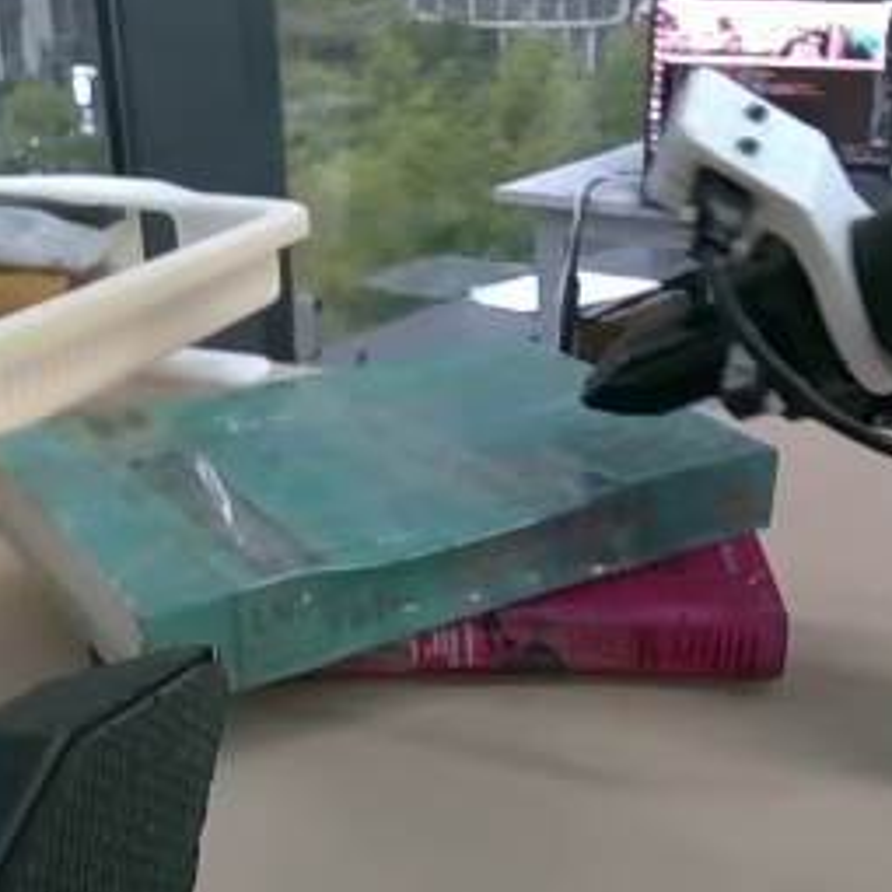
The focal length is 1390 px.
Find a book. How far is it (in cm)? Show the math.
Pixel: (302, 522)
Endpoints: (44, 573), (767, 444)
Span in pixels = √((767 − 44)² + (573 − 444)²) = 734 px
Physical span ≈ 24.6 cm
Depth = focal length × physical span ÷ span in pixels = 1390 × 24.6 ÷ 734 = 46.6 cm
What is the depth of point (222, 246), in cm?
63.3
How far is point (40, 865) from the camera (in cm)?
6.9
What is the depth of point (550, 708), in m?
0.435
